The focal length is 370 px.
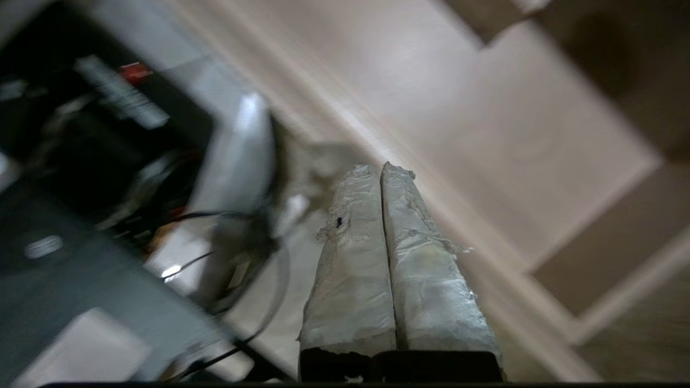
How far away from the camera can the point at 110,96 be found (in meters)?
0.489

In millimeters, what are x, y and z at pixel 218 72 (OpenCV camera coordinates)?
(-157, -150, 450)

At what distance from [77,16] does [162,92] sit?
132mm

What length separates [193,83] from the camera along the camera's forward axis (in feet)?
1.497

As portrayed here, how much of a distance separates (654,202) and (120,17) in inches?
24.47

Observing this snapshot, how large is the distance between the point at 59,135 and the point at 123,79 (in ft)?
0.480

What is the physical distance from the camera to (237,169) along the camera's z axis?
476 mm

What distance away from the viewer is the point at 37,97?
50.5 centimetres

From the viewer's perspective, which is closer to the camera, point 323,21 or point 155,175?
point 323,21

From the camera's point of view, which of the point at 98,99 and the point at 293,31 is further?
the point at 98,99

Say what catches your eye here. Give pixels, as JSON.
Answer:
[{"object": "drawer", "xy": [492, 134]}]

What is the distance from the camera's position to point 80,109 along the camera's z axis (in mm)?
505

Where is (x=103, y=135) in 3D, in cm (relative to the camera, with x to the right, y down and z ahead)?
(-34.1, -8.3, 51.2)

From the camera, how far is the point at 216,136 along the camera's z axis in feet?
1.549

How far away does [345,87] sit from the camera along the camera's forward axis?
361 millimetres

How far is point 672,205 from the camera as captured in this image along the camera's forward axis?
33.1 centimetres

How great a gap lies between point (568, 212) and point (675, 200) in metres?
0.088
